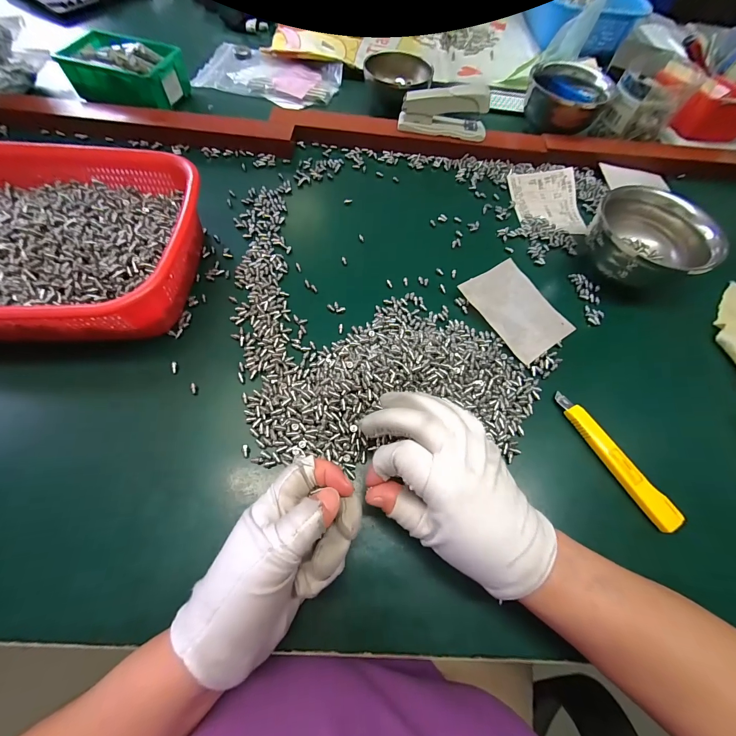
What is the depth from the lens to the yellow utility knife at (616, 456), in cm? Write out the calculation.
Edges: (556, 392), (677, 529)
Actual size parallel to the image plane ~ 16.0 cm
Size in pixels = sqrt((677 - 556)**2 + (529 - 392)**2) = 183 px
Focal length ~ 310 px
Distance = focal length * actual size / size in pixels = 310 * 16.0 / 183 = 27.1 cm
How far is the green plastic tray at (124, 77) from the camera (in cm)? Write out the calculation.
Edges: (54, 59), (186, 73)
Actual size parallel to the image plane ~ 20.1 cm
Size in pixels = sqrt((186 - 54)**2 + (73 - 59)**2) = 133 px
Distance = focal length * actual size / size in pixels = 310 * 20.1 / 133 = 46.8 cm
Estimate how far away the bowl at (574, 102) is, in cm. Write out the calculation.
Edges: (525, 96), (612, 96)
Actual size parallel to the image plane ~ 13.7 cm
Size in pixels = 612 - 525 = 87 px
Distance = focal length * actual size / size in pixels = 310 * 13.7 / 87 = 48.8 cm
